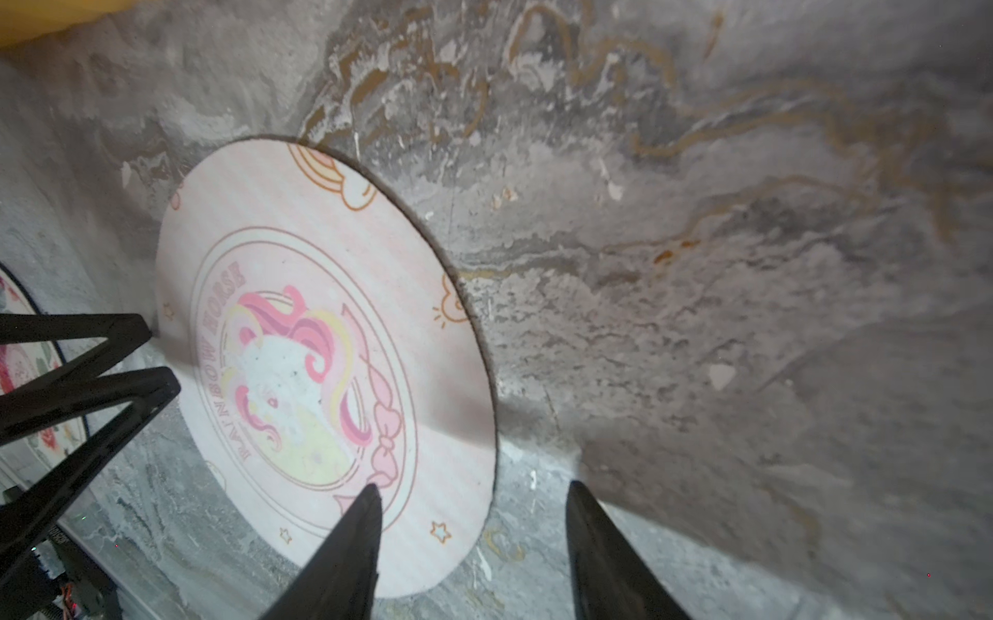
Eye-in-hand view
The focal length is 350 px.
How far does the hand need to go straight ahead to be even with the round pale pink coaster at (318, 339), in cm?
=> The fingertips would come level with the round pale pink coaster at (318, 339) after a forward move of 5 cm.
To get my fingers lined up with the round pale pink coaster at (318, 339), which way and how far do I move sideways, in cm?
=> The lateral offset of the round pale pink coaster at (318, 339) from the gripper fingertips is 6 cm to the left.
